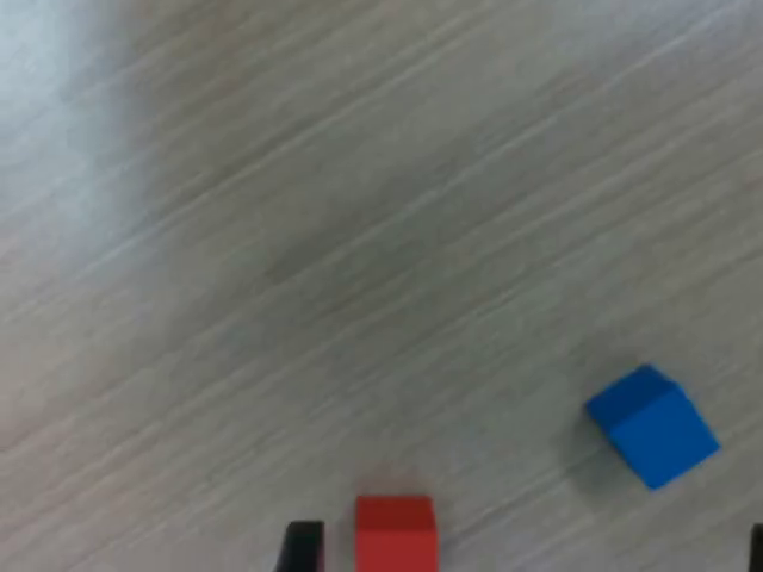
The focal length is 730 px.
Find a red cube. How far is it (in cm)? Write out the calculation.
Position in the image: (396, 529)
Edge pixels: (355, 533), (436, 533)
Size in the image = 436 - 355 = 81 px
Physical size ≈ 2.5 cm
Depth = focal length · physical size / size in the image = 730 · 2.5 / 81 = 22.5 cm
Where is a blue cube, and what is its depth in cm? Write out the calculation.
Position in the image: (645, 414)
Edge pixels: (620, 379), (684, 471)
Size in the image = √((684 - 620)² + (471 - 379)²) = 112 px
Physical size ≈ 3.4 cm
Depth = focal length · physical size / size in the image = 730 · 3.4 / 112 = 22.2 cm
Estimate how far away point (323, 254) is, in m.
0.236
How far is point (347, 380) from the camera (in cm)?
24.3
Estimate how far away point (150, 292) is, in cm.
23.6
